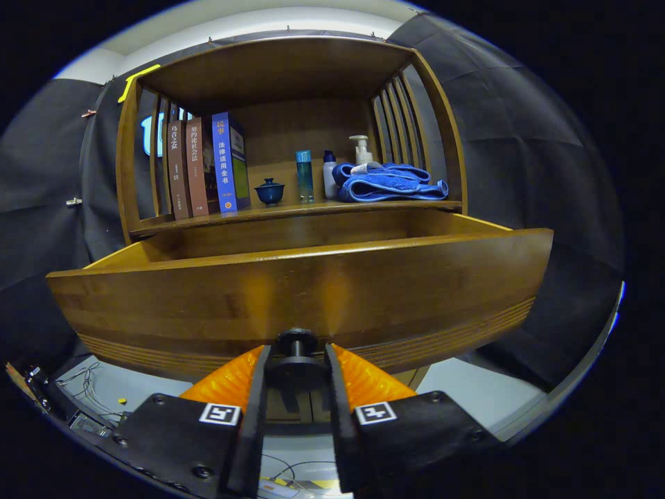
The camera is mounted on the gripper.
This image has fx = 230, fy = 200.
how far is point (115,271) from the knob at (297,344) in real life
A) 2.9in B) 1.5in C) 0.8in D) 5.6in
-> D) 5.6in
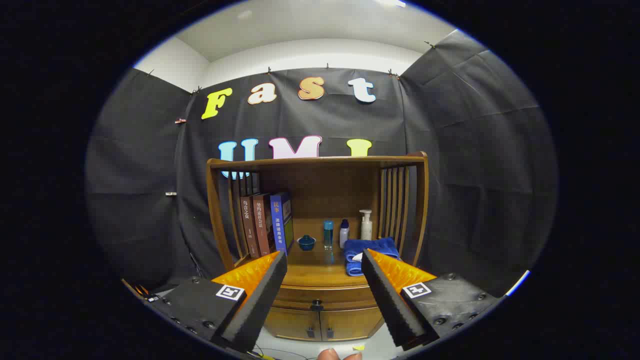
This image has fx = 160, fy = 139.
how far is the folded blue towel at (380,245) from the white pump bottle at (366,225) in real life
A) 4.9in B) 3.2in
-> A) 4.9in
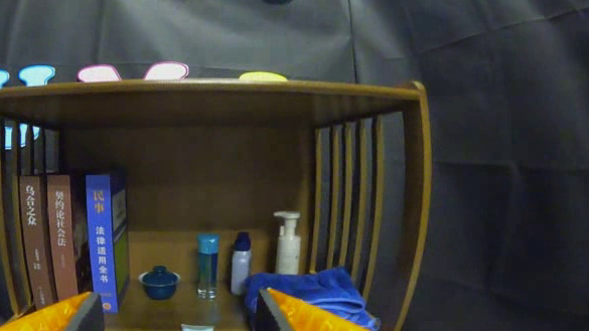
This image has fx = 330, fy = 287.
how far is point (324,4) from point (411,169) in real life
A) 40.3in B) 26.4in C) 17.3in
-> A) 40.3in
